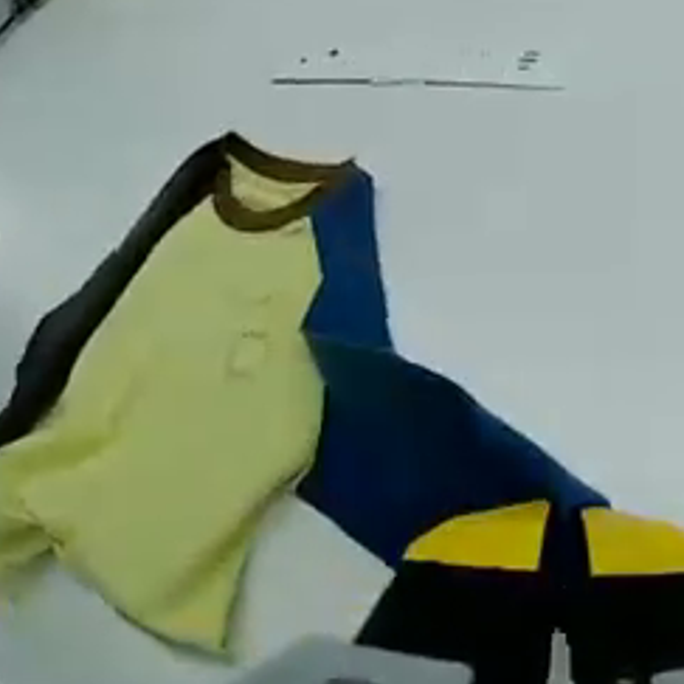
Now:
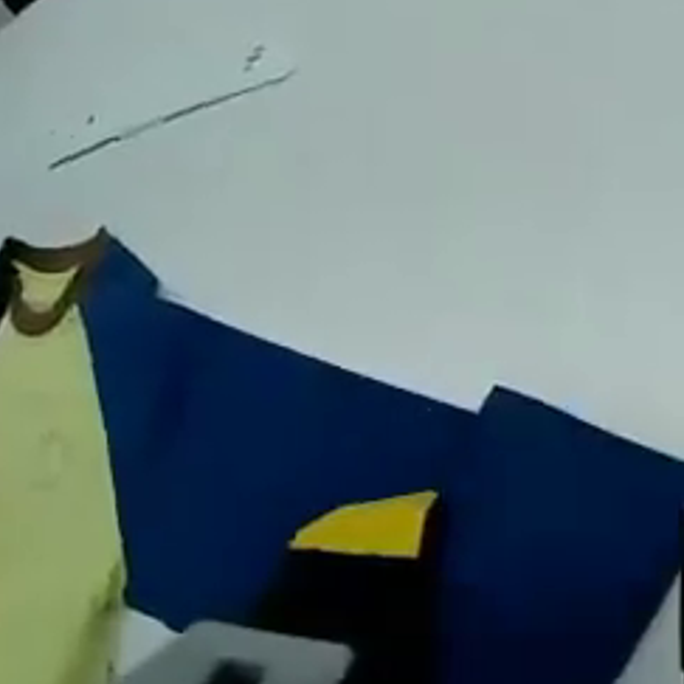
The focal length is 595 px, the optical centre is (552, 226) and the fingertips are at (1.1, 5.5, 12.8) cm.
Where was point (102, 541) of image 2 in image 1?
[288, 442]
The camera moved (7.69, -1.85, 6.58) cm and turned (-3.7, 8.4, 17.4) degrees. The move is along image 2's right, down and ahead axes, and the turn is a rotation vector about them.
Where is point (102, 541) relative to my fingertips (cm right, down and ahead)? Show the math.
In image 1: (288, 442)
Lens distortion: too large to triangulate
Depth: about 18.4 cm
Right of the camera: about -20.5 cm
Down from the camera: about 14.4 cm
From the fingertips = (right, down, depth) - fingertips = (-20.5, 14.4, 18.4) - (1.1, 5.5, 12.8) = (-21.6, 8.9, 5.6) cm
Would the fingertips close on that exact spot? no
